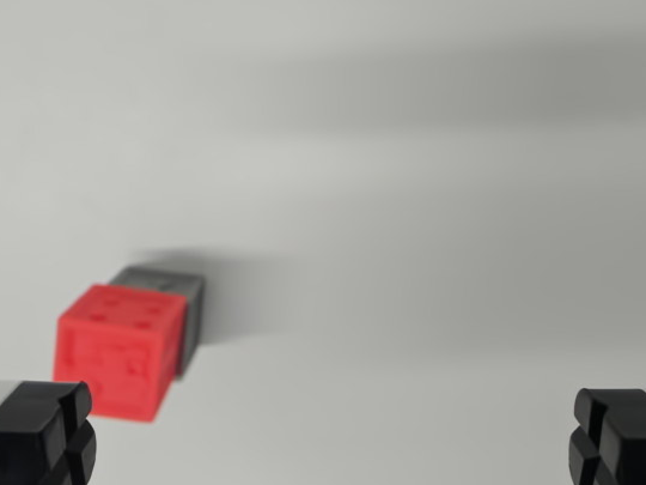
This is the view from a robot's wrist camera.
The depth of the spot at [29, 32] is 38.7 centimeters.
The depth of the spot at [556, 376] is 43.7 centimeters.
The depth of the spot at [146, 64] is 39.0 centimeters.
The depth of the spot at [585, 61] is 38.6 centimeters.
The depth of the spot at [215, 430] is 44.9 centimeters.
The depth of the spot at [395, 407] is 44.4 centimeters.
